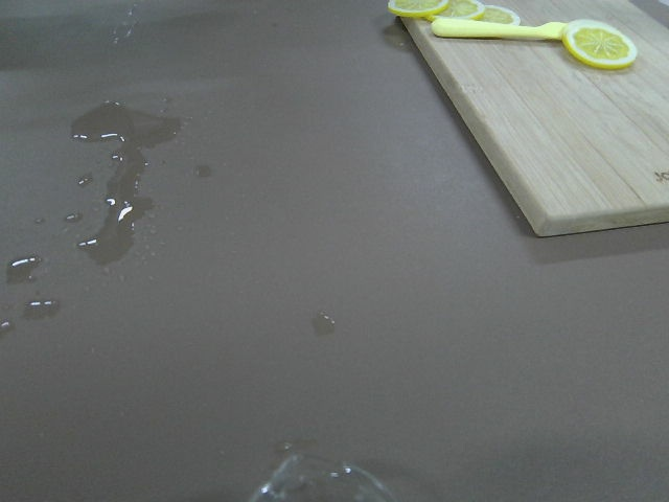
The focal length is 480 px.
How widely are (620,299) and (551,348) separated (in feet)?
0.183

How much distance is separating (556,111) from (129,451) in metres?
0.344

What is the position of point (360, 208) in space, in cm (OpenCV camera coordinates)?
(1.5, -2.6, 30.4)

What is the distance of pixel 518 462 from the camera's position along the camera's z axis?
20.1 cm

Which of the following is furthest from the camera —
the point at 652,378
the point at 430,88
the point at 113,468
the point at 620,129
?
the point at 430,88

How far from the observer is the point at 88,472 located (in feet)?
0.642

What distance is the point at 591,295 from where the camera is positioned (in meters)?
0.261

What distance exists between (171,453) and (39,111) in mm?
302

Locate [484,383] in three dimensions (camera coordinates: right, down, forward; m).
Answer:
(0.069, 0.062, 0.225)

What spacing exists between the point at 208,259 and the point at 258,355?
0.070 metres

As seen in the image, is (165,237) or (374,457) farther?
(165,237)

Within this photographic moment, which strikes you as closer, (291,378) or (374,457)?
(374,457)

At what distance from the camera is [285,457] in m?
0.201

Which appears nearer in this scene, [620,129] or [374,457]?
[374,457]

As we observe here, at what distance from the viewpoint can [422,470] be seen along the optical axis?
199 mm

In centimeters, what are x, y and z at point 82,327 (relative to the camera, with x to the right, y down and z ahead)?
(-12.7, 3.9, 24.1)

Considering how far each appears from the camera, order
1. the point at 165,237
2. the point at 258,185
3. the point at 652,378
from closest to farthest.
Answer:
the point at 652,378
the point at 165,237
the point at 258,185

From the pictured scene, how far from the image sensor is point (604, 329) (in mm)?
247

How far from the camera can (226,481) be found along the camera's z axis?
0.637 feet

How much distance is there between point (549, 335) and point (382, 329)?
8.4cm

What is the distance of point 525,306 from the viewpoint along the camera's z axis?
0.838 ft

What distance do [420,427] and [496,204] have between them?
0.521 feet

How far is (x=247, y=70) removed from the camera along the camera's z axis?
0.420 metres
